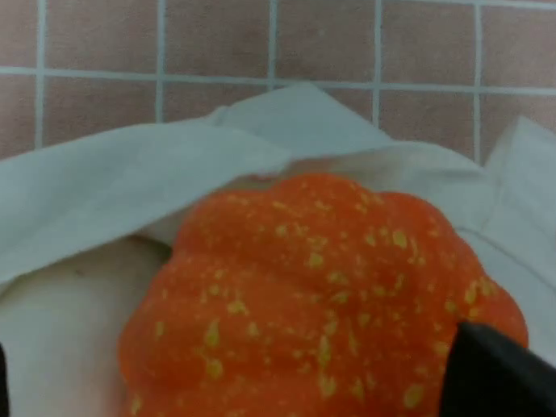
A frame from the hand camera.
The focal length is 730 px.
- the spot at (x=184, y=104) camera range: 292 millimeters
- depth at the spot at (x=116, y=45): 285 millimeters
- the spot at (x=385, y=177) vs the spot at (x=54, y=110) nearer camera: the spot at (x=385, y=177)
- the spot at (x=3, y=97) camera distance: 270 millimeters
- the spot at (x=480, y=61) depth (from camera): 334 millimeters
